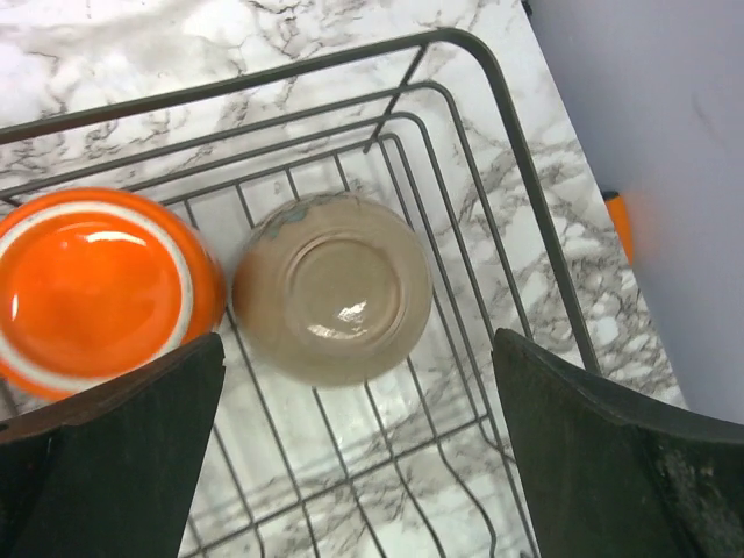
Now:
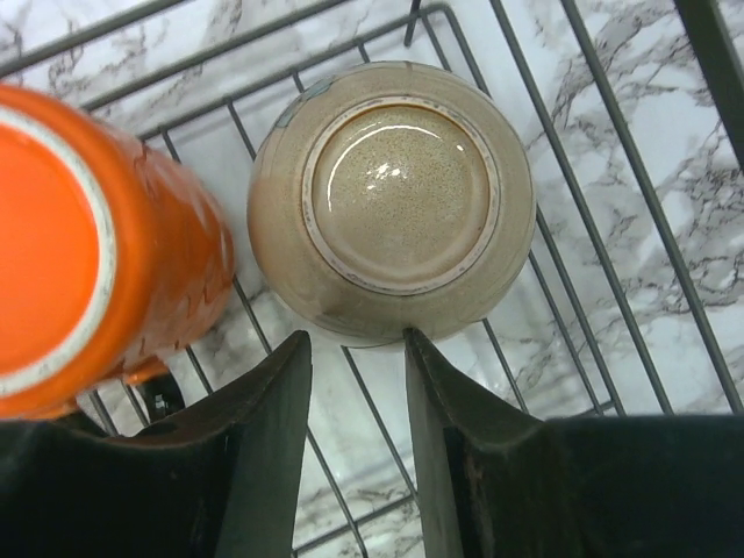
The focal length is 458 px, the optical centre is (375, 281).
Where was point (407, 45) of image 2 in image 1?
[365, 152]
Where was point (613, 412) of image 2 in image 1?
[487, 422]
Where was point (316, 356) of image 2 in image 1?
[279, 374]
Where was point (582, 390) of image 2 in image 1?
[469, 406]
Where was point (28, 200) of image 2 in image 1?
[144, 267]
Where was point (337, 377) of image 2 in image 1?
[293, 390]
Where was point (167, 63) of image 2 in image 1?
[184, 143]
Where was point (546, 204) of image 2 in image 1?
[452, 273]
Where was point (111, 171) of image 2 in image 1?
[197, 253]
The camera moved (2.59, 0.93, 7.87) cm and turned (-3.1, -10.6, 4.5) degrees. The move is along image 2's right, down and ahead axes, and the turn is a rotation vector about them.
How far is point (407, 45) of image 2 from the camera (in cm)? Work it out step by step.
Same point in image 1: (365, 152)
Lens distortion: small
Corrected for the turn = (365, 152) rotated by (3.1, 10.6, -4.5) degrees = (439, 121)
Parallax in y = 121 - 45 = 76 px
Pixels from centre = 121 - 281 = -160 px
Depth = (focal length × move down - pixels from centre × move ahead) / parallax = (458 × 0.93 - (-160) × 7.87) / 76 = (425.94 - (-1259.2)) / 76 = 1685.14 / 76 = 22.2 cm
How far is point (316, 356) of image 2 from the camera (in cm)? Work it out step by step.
Same point in image 1: (279, 374)
Lens distortion: small
Corrected for the turn = (279, 374) rotated by (3.1, 10.6, -4.5) degrees = (372, 351)
Parallax in x = 372 - 316 = 56 px
Pixels from centre = 372 - 375 = -3 px
Depth = (focal length × move right - pixels from centre × move ahead) / parallax = (458 × 2.59 - (-3) × 7.87) / 56 = (1186.22 - (-23.61)) / 56 = 1209.83 / 56 = 21.6 cm
